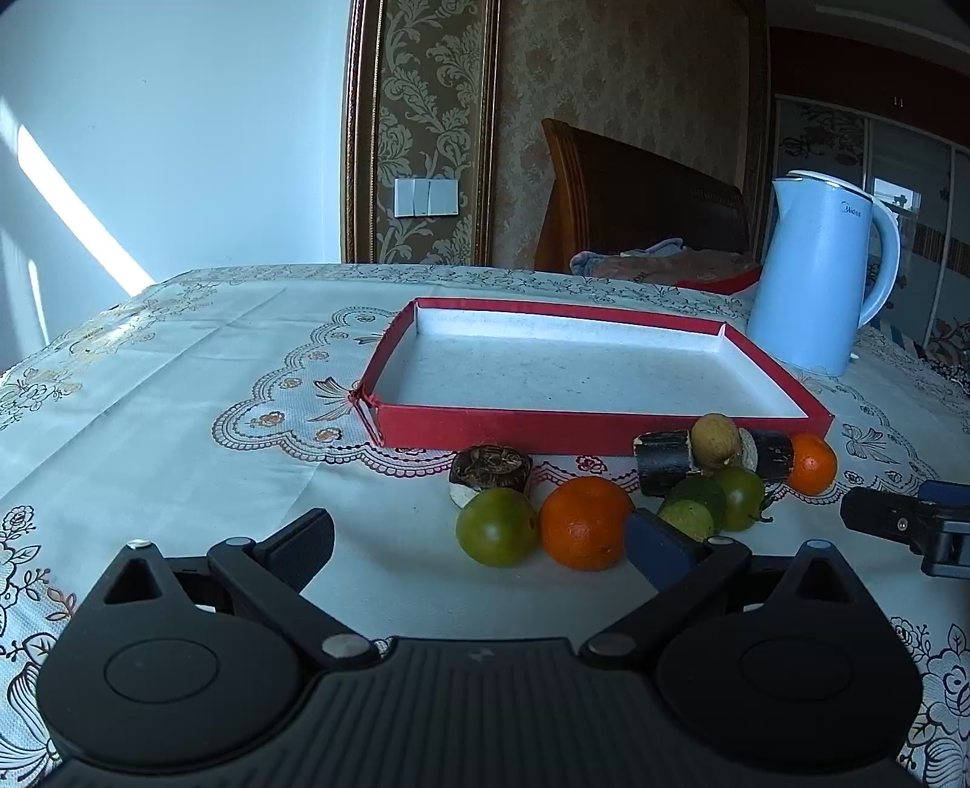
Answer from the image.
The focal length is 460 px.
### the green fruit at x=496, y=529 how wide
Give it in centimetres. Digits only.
3.4

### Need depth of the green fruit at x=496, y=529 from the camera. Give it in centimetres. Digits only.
17.8

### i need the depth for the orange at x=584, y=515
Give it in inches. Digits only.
7.1

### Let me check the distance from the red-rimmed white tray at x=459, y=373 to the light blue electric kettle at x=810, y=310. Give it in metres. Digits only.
0.411

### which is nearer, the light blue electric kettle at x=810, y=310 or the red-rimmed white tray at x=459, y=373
red-rimmed white tray

